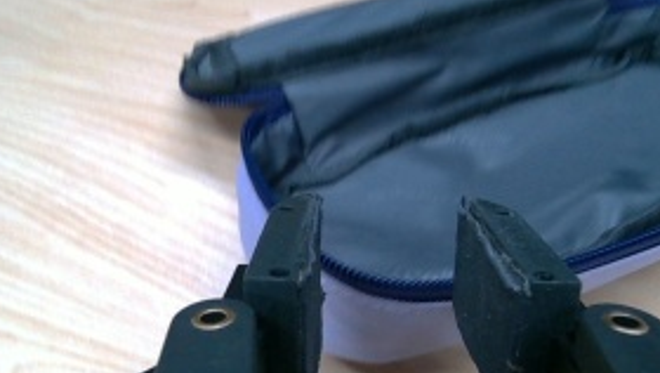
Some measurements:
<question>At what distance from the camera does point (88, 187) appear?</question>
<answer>8.7 in</answer>
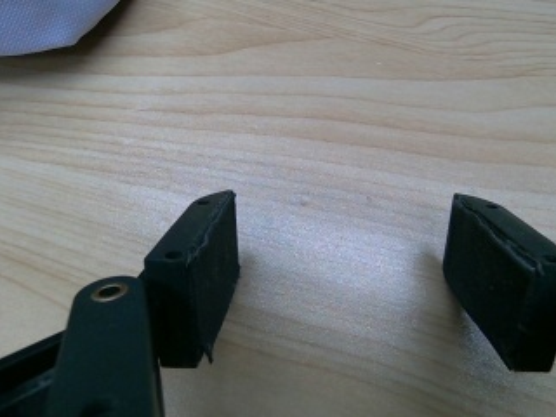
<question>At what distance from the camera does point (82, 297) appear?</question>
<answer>2.5 in</answer>
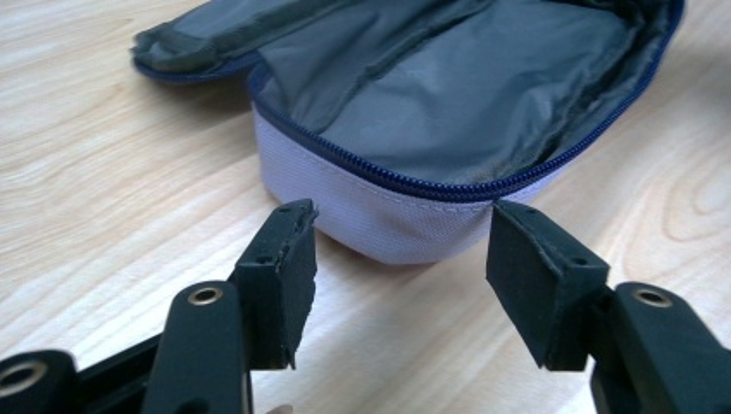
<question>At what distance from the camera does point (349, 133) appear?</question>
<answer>6.9 in</answer>
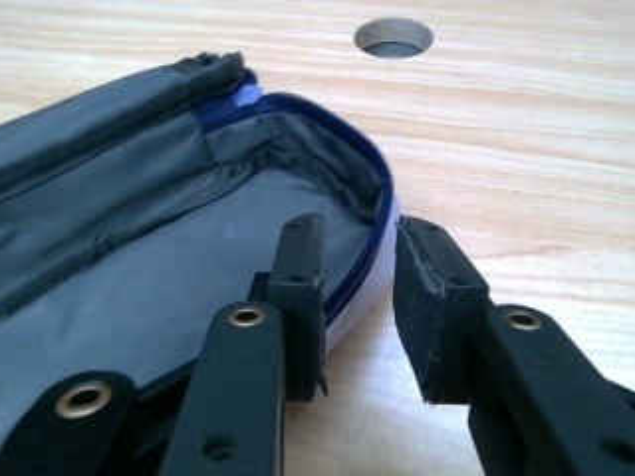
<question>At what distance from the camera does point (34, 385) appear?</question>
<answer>5.9 in</answer>
